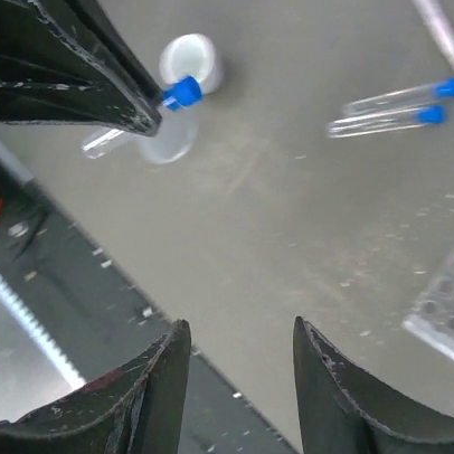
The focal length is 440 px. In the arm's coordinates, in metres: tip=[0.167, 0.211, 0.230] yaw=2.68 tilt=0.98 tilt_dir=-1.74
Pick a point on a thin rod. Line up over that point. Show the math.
Thin rod: pixel (442, 37)
Where the gripper would land: (352, 308)
Gap right in the image ≈ 0.071 m
Gap up in the image ≈ 0.202 m
Image right, in the arm's axes = (cos(yaw), sin(yaw)) = (cos(2.68), sin(2.68)) = (-0.895, 0.445)
Image up, in the arm's axes = (-sin(yaw), cos(yaw)) = (-0.445, -0.895)
Move = gap right × image right + gap up × image up = 0.071 × (-0.895, 0.445) + 0.202 × (-0.445, -0.895) = (-0.153, -0.149) m
Goal = tip + move = (0.167, 0.211) + (-0.153, -0.149) = (0.014, 0.062) m
Length of the move = √((-0.153)² + (-0.149)²) = 0.214 m
Already lined up (within 0.02 m)? 0.214 ≥ 0.02, so no
